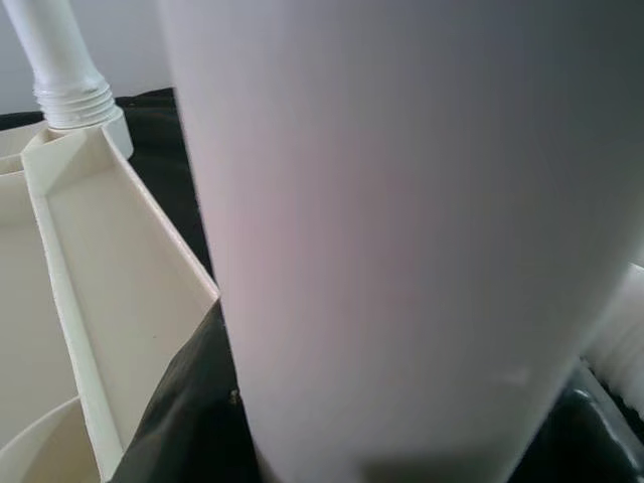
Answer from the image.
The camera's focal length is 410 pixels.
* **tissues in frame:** false
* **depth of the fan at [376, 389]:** not in view
